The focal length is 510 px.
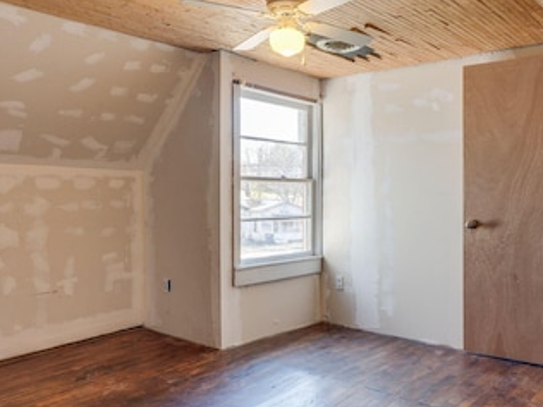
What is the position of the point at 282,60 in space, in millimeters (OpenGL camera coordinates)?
(120, 1252, -4495)

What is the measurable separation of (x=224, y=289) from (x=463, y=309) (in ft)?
6.57

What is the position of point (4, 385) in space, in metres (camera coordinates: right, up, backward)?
(-1.79, -1.25, -3.75)

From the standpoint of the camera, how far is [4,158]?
4.38 m

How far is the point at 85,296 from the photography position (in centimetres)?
484

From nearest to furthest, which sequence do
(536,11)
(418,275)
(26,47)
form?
(536,11)
(26,47)
(418,275)

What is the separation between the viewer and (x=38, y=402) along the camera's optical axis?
3.41m

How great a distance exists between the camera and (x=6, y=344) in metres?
4.37

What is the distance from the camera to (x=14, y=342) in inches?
174

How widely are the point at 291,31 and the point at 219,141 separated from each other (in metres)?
1.74

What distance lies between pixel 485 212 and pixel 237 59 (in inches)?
95.5

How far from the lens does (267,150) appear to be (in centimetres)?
479

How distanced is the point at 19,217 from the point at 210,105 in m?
1.80

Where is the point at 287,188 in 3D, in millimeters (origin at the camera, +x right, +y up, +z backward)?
(183, 150, -4979)

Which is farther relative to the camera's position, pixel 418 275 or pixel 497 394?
pixel 418 275

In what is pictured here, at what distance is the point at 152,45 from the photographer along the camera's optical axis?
413 centimetres

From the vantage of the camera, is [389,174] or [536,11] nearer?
[536,11]

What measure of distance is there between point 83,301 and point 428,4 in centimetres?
382

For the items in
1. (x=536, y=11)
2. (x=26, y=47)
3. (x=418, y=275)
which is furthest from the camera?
(x=418, y=275)

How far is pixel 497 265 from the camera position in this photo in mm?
3810

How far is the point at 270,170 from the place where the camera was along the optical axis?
4.81 metres

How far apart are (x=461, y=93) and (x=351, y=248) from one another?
1.77m
